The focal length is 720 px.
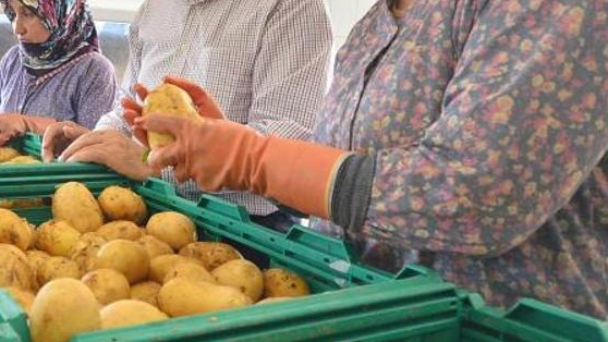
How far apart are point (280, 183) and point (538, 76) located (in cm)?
32

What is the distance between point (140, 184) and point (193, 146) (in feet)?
1.66

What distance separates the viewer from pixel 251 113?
1616mm

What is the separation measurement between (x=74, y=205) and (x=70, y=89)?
4.53 ft

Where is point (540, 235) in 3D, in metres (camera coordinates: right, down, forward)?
(0.28, 0.08, 0.85)

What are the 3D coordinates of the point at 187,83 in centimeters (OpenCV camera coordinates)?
(-21, -16, 129)

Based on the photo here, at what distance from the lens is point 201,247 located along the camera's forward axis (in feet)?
3.70

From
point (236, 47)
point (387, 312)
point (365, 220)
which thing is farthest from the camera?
point (236, 47)

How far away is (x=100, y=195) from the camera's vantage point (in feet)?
4.41

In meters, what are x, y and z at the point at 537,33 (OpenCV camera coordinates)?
(0.24, -0.14, 0.75)

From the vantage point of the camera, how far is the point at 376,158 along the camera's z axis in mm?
810

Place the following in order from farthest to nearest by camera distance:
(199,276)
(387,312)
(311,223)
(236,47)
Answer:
(236,47)
(311,223)
(199,276)
(387,312)

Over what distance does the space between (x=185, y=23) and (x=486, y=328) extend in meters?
1.32

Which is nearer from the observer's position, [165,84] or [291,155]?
[291,155]

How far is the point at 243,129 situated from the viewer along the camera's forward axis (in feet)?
3.13

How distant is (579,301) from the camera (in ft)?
2.81

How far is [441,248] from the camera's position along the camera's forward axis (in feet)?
2.56

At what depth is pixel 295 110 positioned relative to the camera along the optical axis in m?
1.57

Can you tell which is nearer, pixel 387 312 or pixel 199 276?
pixel 387 312

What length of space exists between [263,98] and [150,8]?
0.56m

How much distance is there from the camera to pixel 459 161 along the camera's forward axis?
746mm

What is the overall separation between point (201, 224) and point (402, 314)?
61cm

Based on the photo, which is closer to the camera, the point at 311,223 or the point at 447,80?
the point at 447,80
